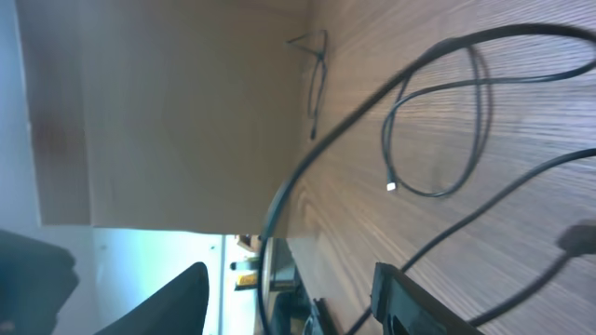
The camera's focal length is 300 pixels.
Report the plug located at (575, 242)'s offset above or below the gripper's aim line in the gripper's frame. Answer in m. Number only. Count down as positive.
+0.034
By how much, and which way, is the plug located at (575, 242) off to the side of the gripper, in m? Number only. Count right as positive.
+0.152
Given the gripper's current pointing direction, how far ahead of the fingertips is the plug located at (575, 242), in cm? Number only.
6.0
